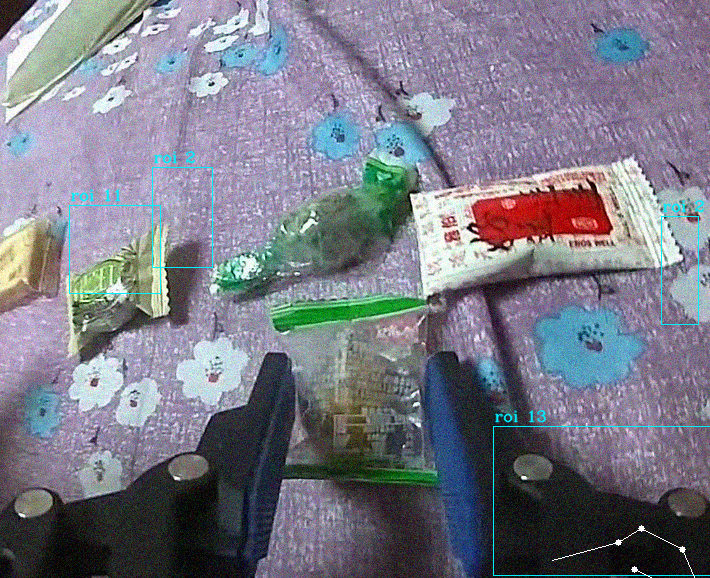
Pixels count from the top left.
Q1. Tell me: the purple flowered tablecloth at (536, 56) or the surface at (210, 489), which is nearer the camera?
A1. The surface at (210, 489).

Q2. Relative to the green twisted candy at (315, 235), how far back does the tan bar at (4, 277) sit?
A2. 2.0 inches.

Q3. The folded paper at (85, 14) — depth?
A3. 12.5 inches.

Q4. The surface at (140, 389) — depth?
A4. 6.4 inches.

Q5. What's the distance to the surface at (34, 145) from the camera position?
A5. 10.9 inches.

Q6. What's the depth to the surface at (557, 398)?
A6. 4.7 inches.

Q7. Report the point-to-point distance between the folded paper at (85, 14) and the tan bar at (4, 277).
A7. 9.3 inches.

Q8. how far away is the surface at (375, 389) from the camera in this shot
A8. 4.8 inches.

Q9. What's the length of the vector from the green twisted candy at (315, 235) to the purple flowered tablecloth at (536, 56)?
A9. 4.4 inches.

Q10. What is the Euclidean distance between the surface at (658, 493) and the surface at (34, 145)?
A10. 13.8 inches.

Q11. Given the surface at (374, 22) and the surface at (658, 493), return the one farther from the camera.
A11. The surface at (374, 22).

